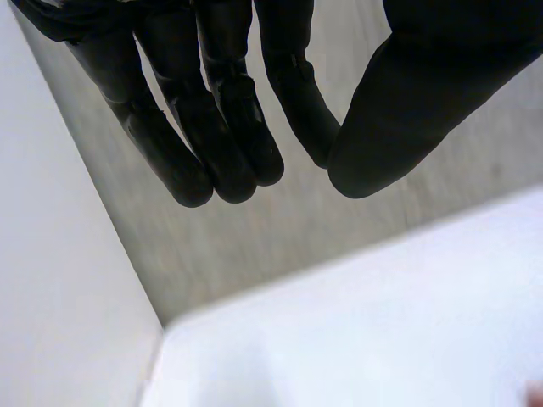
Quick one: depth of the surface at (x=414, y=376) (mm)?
386 mm

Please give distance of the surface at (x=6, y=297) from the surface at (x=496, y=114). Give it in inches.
33.8 in

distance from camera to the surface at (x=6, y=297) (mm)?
344 mm

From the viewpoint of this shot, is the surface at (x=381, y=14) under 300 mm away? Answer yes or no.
no

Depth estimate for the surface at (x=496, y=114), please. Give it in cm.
67.8 cm

